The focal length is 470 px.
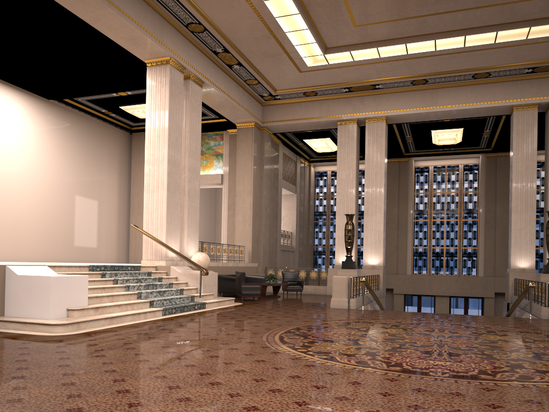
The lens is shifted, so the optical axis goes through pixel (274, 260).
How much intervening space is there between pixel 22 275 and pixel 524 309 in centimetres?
1176

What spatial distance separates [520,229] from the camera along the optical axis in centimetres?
1519

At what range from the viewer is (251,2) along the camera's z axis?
37.0ft

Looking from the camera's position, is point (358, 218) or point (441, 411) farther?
point (358, 218)

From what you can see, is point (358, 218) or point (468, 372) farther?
point (358, 218)

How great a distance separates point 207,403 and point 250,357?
184 centimetres

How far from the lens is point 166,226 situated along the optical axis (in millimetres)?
12210

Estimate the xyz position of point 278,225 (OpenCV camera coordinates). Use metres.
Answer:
(0.17, -1.50, 20.38)

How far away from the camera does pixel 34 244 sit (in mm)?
15185

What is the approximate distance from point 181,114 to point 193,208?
8.43ft

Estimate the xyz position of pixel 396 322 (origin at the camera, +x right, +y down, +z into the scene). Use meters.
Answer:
(2.35, 1.20, 9.11)

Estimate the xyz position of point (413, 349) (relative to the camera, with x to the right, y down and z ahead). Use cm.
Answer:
(181, 117, 618)

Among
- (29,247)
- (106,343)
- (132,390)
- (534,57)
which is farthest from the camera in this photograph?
(29,247)

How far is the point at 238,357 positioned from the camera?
5.37 meters

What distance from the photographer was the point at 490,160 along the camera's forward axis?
21686mm

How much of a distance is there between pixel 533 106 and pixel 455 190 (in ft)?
25.6

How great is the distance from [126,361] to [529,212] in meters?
14.3

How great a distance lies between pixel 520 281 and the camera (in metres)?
13.9

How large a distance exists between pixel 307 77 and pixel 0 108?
31.2ft

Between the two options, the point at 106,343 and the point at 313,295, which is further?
the point at 313,295

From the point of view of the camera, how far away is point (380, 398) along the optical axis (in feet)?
12.6

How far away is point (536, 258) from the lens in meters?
21.5

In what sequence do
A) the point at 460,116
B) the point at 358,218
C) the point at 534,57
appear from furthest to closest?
1. the point at 358,218
2. the point at 460,116
3. the point at 534,57
